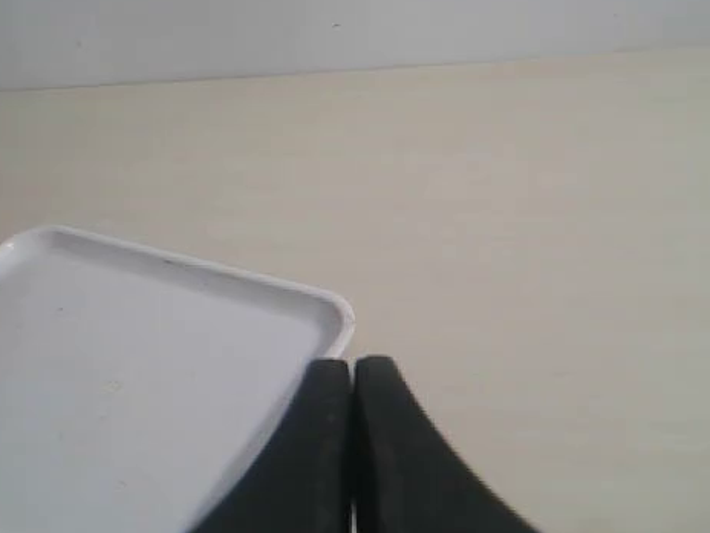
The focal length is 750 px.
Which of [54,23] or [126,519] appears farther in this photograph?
[54,23]

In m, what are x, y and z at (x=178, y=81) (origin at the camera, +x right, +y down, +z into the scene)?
(-0.169, -0.176, 0.706)

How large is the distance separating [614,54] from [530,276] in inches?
12.61

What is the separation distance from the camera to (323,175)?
0.54 metres

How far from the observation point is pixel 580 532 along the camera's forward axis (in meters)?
0.31

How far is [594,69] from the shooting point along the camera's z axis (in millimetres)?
634

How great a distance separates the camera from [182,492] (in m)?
0.34

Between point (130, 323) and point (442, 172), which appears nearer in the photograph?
point (130, 323)

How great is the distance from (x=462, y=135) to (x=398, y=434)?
0.49 meters

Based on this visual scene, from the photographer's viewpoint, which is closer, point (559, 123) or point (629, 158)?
point (629, 158)

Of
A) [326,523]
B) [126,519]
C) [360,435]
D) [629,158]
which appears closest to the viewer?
[326,523]

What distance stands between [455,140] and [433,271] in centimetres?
15.9

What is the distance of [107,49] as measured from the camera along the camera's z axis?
69.8cm

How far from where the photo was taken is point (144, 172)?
571 mm

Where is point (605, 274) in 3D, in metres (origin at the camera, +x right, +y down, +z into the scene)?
(0.139, 0.004, 0.425)

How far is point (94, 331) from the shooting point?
0.42 metres

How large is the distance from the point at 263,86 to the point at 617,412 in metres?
0.45

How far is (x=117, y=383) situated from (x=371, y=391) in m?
0.32

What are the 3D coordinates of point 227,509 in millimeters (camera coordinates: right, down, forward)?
(-13, 24, 78)

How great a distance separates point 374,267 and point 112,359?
0.507ft

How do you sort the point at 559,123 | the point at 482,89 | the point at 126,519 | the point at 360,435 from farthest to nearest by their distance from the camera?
the point at 482,89
the point at 559,123
the point at 126,519
the point at 360,435

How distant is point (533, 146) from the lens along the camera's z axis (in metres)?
0.54

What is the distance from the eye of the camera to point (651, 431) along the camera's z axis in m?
0.34
